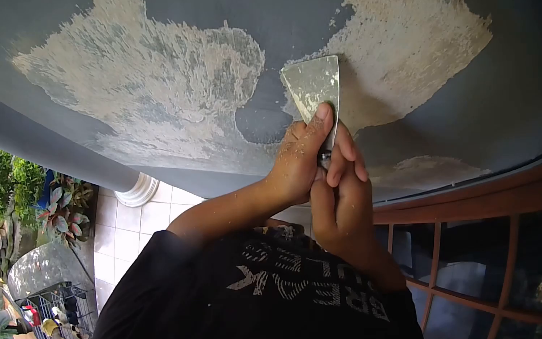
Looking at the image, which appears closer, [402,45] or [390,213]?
[402,45]

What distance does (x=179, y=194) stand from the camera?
1.803 m

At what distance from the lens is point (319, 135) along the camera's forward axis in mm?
199

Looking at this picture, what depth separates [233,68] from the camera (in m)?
0.210

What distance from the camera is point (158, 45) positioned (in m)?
0.166

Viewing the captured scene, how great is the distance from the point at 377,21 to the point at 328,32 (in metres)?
0.044

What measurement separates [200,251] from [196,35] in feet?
0.760

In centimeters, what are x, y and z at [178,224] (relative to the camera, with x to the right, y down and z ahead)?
(-14.6, 8.9, 32.4)

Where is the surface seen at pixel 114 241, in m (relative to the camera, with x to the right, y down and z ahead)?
(-1.406, 0.655, 1.565)

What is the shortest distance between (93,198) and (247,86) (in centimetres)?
212.1

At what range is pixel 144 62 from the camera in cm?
18.7

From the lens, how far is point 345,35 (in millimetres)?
153

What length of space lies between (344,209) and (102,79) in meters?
0.316

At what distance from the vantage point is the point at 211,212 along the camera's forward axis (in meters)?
0.297

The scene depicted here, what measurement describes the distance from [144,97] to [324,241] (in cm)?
28.9

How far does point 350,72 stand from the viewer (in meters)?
0.201

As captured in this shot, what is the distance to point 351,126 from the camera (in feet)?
1.048

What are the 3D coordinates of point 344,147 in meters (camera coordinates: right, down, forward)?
(0.067, -0.020, 0.196)

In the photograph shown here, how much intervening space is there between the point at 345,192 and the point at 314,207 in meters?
0.033

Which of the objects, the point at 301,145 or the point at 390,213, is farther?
the point at 390,213
